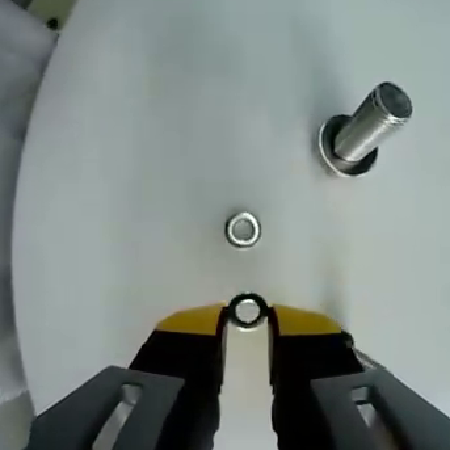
What does the small silver washer seen at (244,226) measure across (cm)?
approx. 1.8 cm
Camera distance of the small silver washer seen at (244,226) (cm)?
approx. 14.8 cm
